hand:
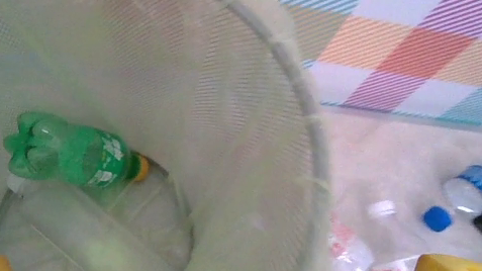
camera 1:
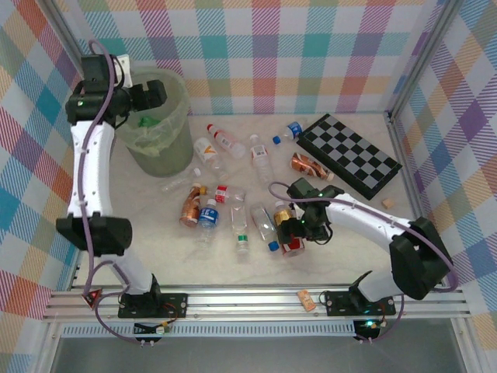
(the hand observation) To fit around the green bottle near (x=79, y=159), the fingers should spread 0.056 meters.
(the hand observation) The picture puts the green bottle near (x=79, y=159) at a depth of 0.381 meters.
